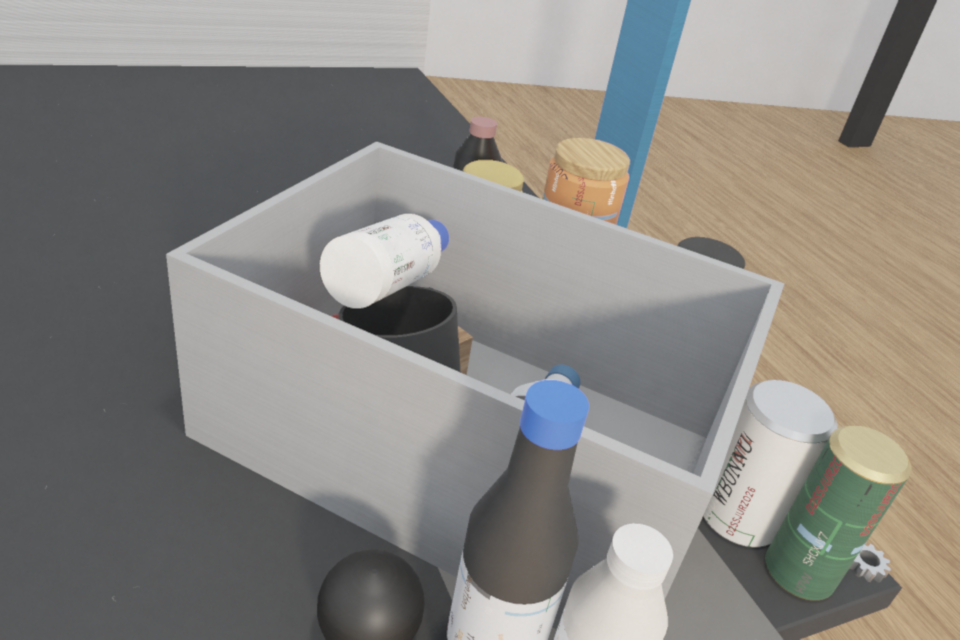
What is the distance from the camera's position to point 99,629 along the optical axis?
1.590ft

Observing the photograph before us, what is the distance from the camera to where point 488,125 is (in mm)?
874

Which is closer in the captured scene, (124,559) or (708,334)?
(124,559)

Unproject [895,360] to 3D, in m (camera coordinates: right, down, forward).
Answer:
(1.125, 0.110, 2.109)

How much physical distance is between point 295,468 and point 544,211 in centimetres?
29.5

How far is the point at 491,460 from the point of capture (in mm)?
479

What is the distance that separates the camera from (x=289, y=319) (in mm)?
502

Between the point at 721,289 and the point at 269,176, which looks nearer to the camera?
the point at 721,289

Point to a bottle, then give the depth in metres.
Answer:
(381, 258), 0.571 metres

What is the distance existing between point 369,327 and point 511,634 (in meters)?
0.297

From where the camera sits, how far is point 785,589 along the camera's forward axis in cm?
57.8

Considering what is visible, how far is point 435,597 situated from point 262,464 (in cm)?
16.8

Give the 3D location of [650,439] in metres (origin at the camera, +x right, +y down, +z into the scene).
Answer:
(0.152, 0.106, 0.693)

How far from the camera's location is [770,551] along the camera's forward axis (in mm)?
591

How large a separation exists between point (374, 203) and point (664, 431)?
345 millimetres

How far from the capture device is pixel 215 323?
0.539m

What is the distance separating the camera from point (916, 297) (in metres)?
2.417

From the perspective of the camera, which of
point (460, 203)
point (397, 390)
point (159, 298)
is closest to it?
point (397, 390)
